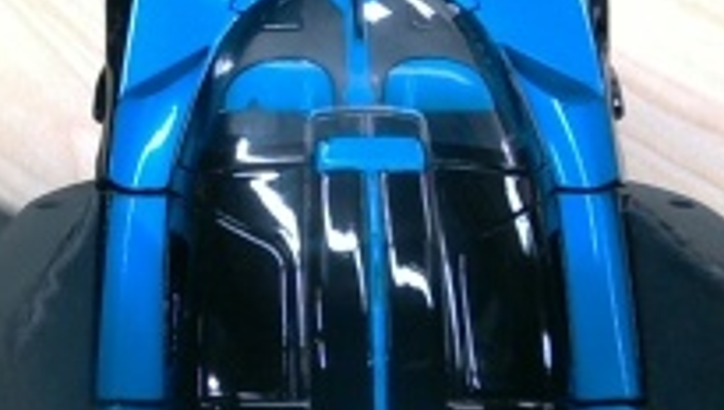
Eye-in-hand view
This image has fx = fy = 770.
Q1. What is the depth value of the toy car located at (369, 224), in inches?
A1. Roughly 3.2in from the viewpoint.

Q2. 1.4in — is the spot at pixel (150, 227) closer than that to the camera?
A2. No

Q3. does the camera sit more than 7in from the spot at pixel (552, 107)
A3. No

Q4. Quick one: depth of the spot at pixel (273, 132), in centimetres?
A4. Close to 8.3cm.

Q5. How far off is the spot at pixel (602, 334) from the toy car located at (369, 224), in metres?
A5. Looks like 0.027m.

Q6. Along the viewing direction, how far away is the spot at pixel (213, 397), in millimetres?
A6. About 80mm from the camera.

